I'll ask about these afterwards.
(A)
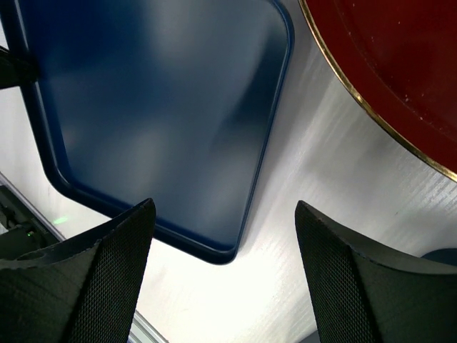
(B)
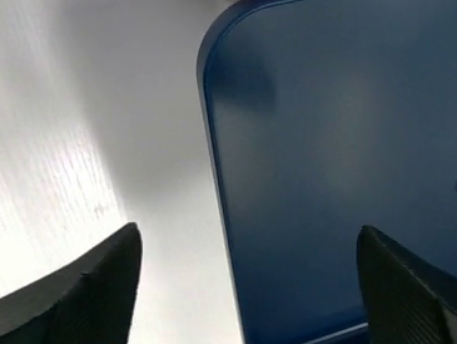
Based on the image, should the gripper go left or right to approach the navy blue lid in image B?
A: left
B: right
B
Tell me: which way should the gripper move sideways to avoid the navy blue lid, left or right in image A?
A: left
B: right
B
